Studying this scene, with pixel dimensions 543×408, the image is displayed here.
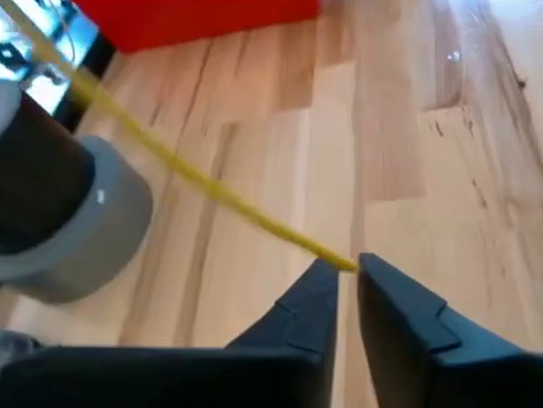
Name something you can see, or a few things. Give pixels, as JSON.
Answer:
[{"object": "yellow cord", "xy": [200, 179]}]

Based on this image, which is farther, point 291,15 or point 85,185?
point 291,15

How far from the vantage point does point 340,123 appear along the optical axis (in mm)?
340

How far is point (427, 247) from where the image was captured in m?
0.252

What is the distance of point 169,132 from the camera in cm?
41.0

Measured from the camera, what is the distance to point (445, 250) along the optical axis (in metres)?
0.247

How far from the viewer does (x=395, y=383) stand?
0.226ft

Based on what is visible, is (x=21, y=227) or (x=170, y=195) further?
(x=170, y=195)

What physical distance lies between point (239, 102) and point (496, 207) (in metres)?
0.255

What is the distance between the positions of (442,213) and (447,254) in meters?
0.031

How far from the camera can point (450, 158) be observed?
284 millimetres

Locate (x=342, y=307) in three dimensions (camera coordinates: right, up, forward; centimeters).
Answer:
(4.5, -6.5, 24.8)

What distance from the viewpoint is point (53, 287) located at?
1.015ft

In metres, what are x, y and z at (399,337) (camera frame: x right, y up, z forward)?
(0.022, -0.022, 0.065)

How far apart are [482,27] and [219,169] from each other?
0.272 meters

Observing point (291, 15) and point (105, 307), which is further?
point (291, 15)

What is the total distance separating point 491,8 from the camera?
0.362 meters

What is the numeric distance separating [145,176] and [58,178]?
3.83 inches
